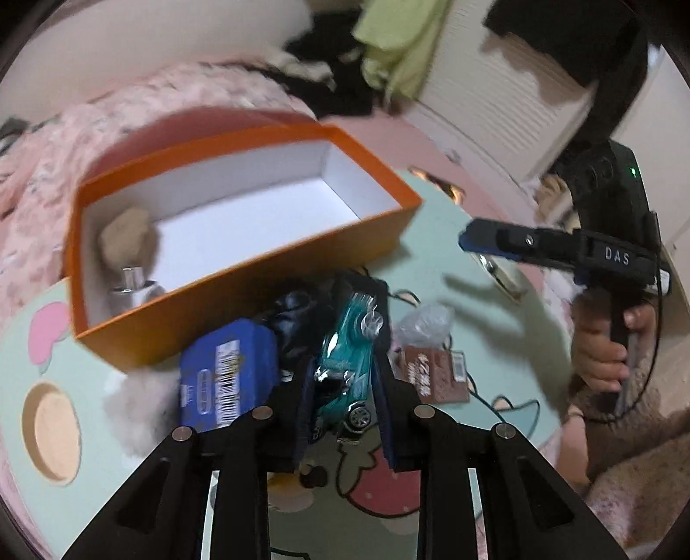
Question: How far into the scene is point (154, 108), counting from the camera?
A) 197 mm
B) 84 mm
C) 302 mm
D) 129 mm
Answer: C

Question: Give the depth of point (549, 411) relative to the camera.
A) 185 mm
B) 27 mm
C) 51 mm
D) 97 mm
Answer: A

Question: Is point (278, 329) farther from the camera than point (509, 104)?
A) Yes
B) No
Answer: B

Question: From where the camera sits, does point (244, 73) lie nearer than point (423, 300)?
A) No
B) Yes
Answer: A

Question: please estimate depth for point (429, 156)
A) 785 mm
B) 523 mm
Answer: A

